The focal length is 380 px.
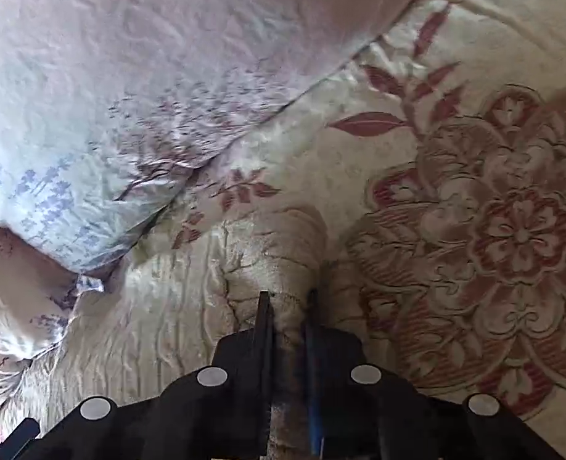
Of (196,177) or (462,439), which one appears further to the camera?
(196,177)

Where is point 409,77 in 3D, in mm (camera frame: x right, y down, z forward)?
(64, -76, 173)

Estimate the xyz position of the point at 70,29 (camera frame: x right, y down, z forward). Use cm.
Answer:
(-9.4, -8.6, 13.1)

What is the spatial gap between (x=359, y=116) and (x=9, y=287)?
0.33 meters

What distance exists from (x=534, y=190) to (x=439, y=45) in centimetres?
9.5

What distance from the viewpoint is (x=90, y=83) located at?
6.15 inches

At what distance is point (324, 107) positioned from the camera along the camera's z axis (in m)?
0.20

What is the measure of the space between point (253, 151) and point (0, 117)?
15.5 centimetres

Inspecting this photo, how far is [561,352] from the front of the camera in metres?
0.09

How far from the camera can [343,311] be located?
0.14 meters

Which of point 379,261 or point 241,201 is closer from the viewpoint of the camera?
point 379,261

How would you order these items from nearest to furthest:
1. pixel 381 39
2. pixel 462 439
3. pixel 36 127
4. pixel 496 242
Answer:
1. pixel 462 439
2. pixel 496 242
3. pixel 36 127
4. pixel 381 39

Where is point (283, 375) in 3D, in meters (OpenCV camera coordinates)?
(0.000, 0.038, 0.094)

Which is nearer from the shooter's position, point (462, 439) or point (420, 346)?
point (462, 439)

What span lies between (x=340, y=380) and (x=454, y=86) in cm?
14.0

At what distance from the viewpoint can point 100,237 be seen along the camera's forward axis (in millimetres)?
268

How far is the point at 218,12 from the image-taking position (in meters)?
0.14

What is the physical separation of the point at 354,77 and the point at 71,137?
0.530 feet

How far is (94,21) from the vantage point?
13.1cm

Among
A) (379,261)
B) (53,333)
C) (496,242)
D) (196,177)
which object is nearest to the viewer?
(496,242)

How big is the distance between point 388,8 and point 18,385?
2.042ft

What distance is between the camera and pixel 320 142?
0.19 meters

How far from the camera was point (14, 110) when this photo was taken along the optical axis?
15.9 cm
